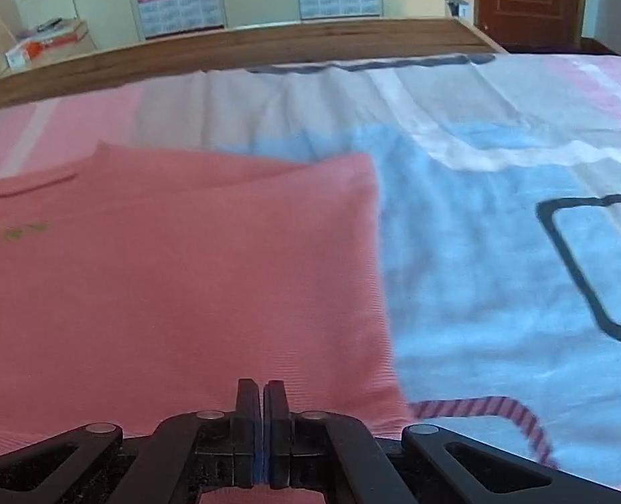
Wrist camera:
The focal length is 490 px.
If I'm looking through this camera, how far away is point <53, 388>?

I'd say 19 cm.

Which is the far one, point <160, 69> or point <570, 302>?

My answer is point <160, 69>.

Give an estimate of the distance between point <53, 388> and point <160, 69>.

~152 cm

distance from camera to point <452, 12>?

245 cm.

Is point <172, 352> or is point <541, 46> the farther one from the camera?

Point <541, 46> is further away.

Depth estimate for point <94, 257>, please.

About 26 cm from the camera.

